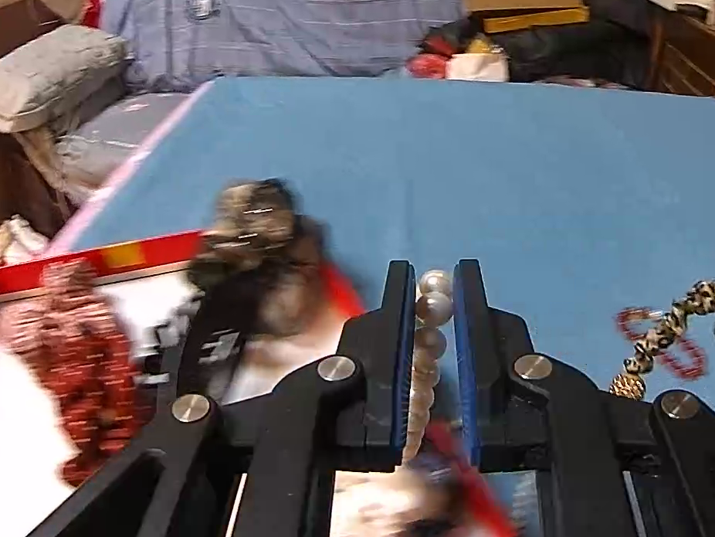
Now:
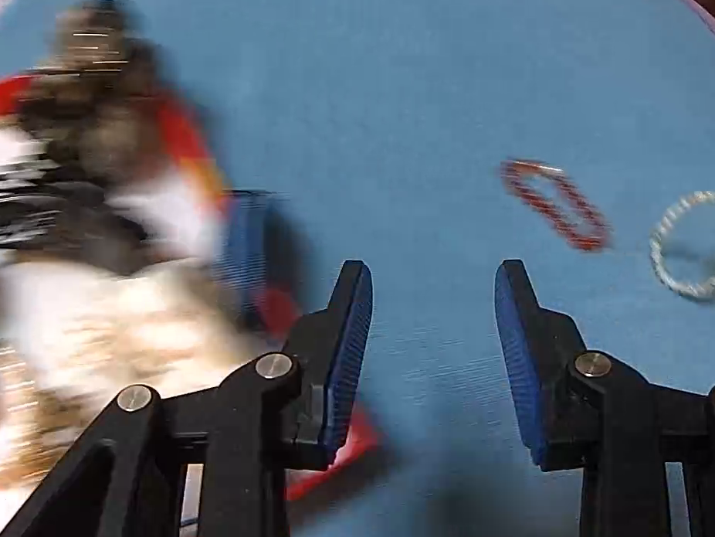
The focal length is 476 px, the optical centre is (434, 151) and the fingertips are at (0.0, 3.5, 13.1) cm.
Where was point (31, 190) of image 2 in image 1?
[209, 334]
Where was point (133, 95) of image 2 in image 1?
[297, 263]
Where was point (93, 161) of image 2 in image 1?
[265, 316]
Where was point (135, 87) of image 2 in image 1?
[298, 256]
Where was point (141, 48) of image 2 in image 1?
[303, 224]
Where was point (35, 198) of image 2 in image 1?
[213, 341]
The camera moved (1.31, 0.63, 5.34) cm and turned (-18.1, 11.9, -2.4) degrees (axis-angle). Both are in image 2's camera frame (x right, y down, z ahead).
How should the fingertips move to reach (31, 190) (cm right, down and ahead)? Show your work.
In image 1: (209, 334)
Lens distortion: too large to triangulate
Estimated depth ≈ 15.7 cm
Right of the camera ≈ -18.3 cm
Down from the camera ≈ 1.8 cm
From the fingertips = (right, down, depth) − fingertips = (-18.3, 1.8, 15.7) − (0.0, 3.5, 13.1) = (-18.3, -1.7, 2.6) cm
Between the fingers? no
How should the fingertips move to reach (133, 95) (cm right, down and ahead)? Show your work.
In image 1: (297, 263)
Lens distortion: too large to triangulate
Estimated depth ≈ 20.3 cm
Right of the camera ≈ -15.1 cm
Down from the camera ≈ -2.8 cm
From the fingertips = (right, down, depth) − fingertips = (-15.1, -2.8, 20.3) − (0.0, 3.5, 13.1) = (-15.1, -6.3, 7.2) cm
Between the fingers? no
